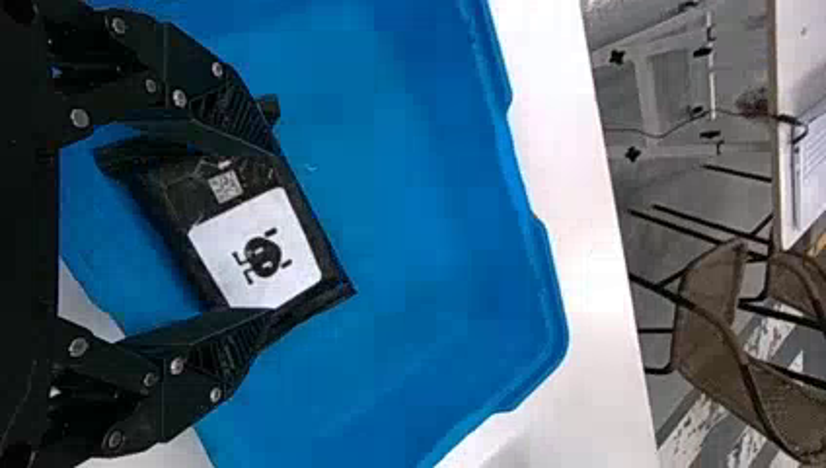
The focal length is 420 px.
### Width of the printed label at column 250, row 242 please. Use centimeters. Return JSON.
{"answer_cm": 5.5}

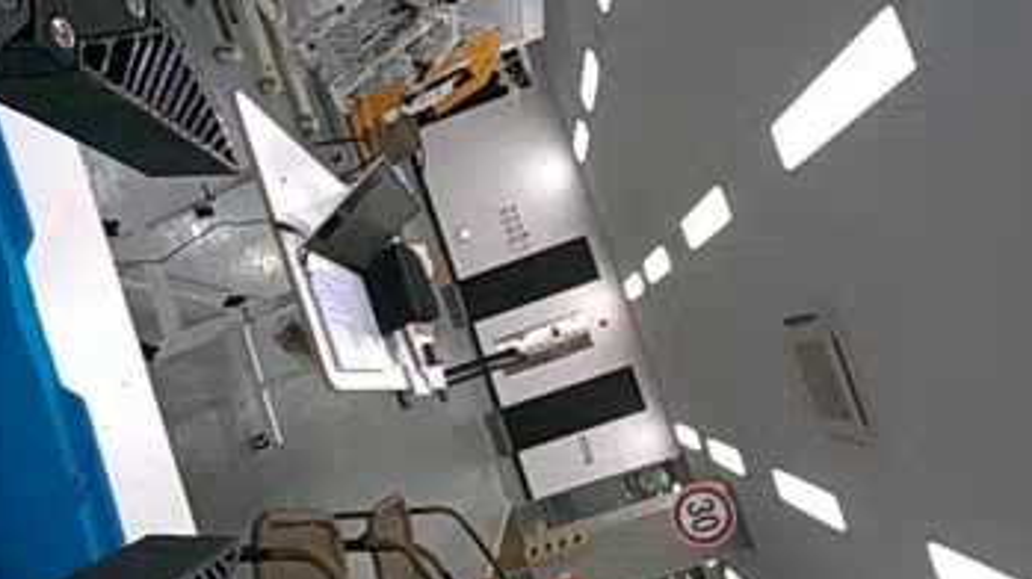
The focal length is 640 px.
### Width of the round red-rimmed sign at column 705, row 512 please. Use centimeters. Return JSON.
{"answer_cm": 46.3}

